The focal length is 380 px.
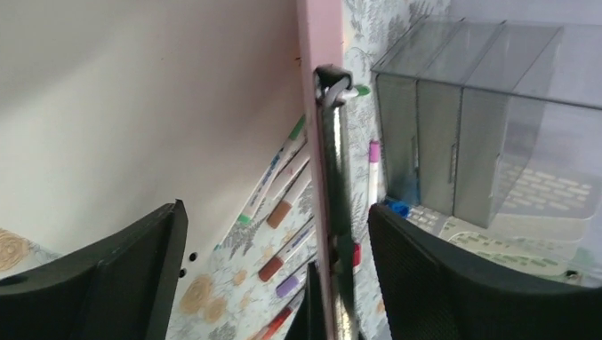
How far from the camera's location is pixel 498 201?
1.752 feet

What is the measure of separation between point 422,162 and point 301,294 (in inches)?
9.66

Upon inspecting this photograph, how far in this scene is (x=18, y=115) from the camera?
0.189 metres

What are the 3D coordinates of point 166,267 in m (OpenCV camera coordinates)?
(-0.042, 0.030, 0.118)

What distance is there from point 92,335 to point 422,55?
0.486m

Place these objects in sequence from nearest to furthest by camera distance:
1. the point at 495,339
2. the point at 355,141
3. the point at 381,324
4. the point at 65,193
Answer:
1. the point at 495,339
2. the point at 65,193
3. the point at 355,141
4. the point at 381,324

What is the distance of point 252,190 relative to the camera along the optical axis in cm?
35.2

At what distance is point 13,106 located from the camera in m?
0.186

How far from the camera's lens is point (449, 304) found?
0.076 meters

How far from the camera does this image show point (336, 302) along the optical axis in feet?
0.397

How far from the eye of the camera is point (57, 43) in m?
0.192

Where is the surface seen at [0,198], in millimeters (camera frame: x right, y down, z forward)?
(-159, 15, 192)

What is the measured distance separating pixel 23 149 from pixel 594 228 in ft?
2.476

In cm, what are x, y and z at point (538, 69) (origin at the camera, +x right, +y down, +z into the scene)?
(25.2, -10.7, 41.4)

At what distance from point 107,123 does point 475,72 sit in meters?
0.383

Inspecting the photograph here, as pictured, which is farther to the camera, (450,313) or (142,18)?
(142,18)

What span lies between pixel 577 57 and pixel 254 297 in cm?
43.8

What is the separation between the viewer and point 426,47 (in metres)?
0.495

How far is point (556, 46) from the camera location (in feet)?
1.450

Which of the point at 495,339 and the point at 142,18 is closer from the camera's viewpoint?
the point at 495,339

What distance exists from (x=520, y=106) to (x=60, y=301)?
17.11 inches

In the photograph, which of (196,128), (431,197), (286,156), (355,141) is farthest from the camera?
(431,197)
